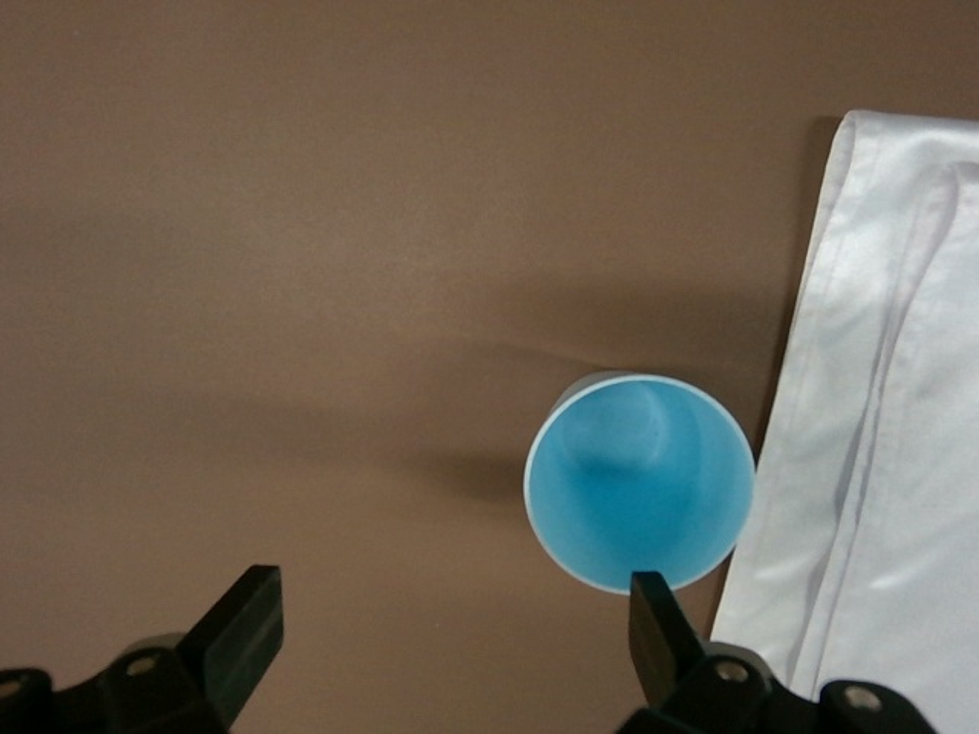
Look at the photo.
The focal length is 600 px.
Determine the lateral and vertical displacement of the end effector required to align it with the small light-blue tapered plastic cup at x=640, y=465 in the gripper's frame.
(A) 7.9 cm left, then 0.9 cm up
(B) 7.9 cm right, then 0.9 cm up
B
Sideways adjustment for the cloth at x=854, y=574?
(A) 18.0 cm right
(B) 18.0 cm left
A
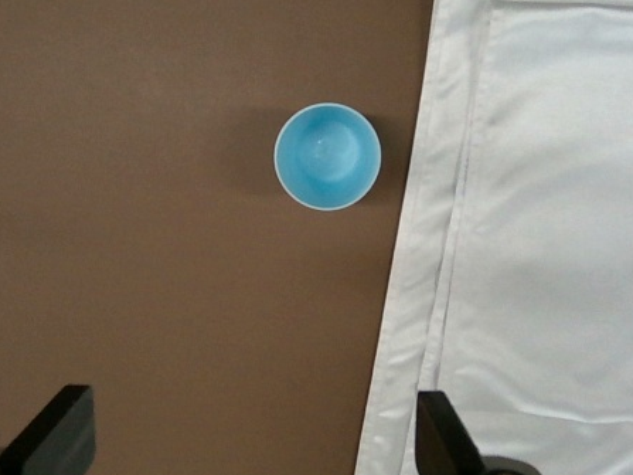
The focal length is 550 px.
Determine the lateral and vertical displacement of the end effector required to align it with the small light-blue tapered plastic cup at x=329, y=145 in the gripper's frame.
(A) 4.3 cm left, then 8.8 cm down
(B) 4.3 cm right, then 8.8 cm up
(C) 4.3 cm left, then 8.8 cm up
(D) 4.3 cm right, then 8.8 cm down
B
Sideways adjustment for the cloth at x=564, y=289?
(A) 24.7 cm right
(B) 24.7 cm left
A
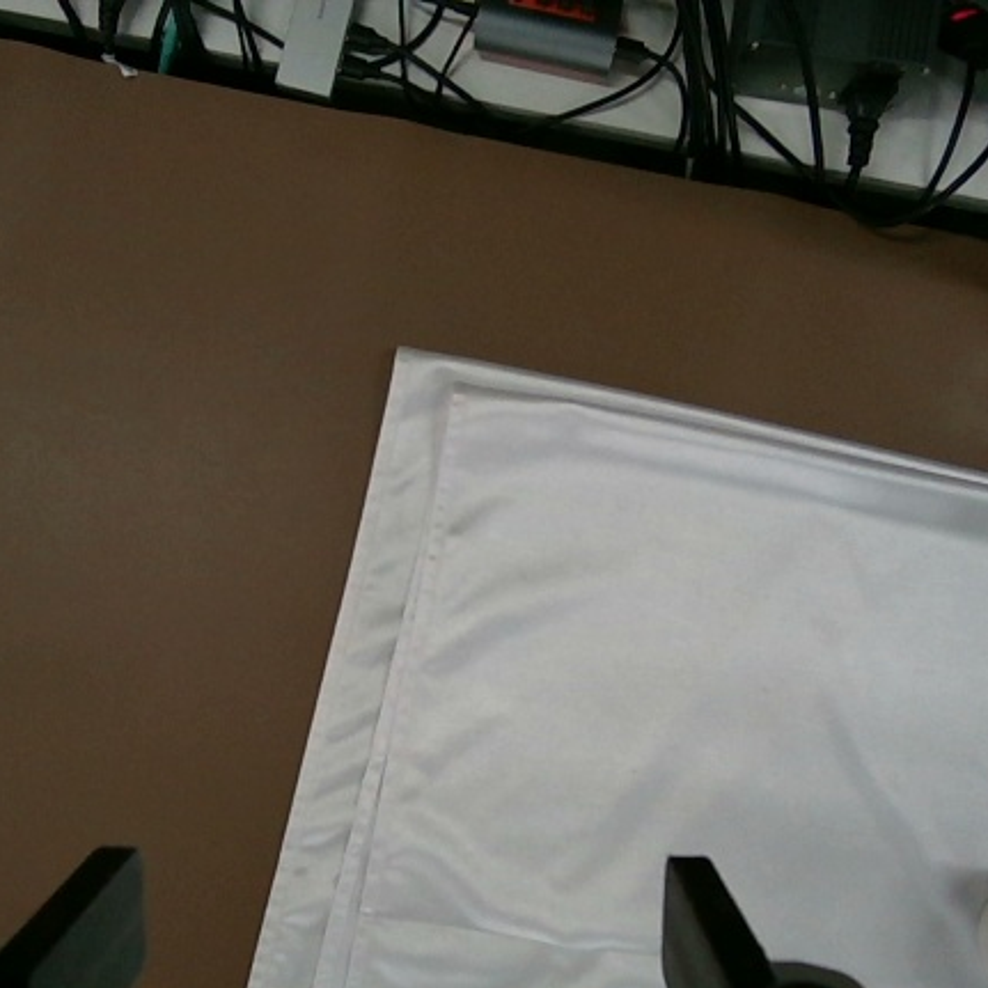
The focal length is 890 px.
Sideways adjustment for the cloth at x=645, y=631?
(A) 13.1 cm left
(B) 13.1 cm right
B
